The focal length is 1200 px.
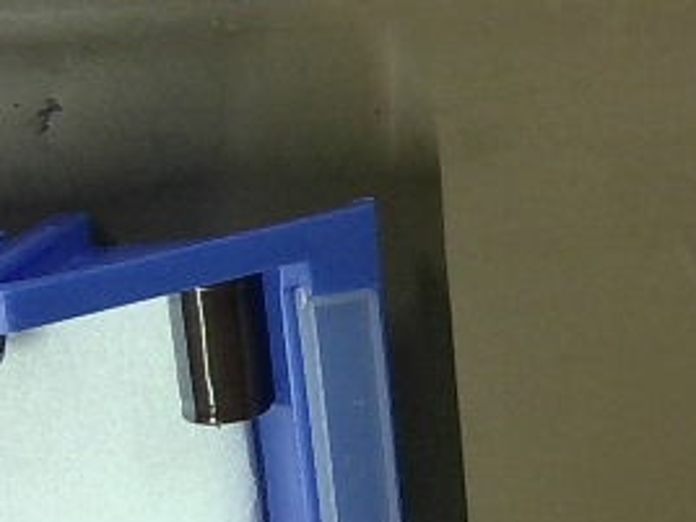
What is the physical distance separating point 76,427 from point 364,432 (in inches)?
4.32

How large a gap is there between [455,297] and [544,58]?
3.58 inches

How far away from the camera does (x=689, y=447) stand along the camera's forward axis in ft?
1.477

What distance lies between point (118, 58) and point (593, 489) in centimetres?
23.7

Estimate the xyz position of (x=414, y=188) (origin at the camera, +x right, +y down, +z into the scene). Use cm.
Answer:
(2.4, -2.6, 43.2)

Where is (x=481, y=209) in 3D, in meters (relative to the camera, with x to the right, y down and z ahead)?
(0.048, -0.019, 0.433)

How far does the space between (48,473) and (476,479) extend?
0.518ft

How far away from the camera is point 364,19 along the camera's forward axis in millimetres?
420

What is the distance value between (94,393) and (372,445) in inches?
4.12

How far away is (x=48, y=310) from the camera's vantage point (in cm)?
30.5

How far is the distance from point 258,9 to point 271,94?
1.17 inches

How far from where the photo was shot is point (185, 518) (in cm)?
43.0

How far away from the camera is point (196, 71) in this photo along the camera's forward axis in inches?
16.72

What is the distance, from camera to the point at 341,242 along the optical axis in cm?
37.6

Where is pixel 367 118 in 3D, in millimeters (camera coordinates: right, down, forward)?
(7, -51, 427)

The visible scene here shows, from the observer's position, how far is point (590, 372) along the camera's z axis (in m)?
0.445

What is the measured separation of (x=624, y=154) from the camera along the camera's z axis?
0.429m

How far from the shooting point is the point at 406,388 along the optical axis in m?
0.447
